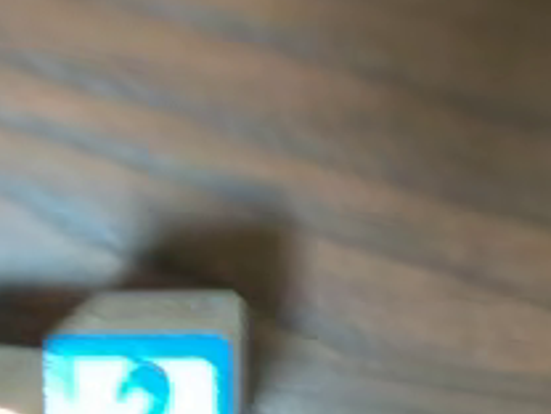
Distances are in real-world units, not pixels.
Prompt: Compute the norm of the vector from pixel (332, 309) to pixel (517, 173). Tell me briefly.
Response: It comes to 0.045 m.

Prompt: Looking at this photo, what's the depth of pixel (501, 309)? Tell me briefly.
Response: It's roughly 0.170 m from the lens.

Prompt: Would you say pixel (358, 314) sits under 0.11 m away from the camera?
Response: no

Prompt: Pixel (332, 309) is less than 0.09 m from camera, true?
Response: no

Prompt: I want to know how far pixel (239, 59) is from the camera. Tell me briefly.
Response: 0.166 m from the camera.

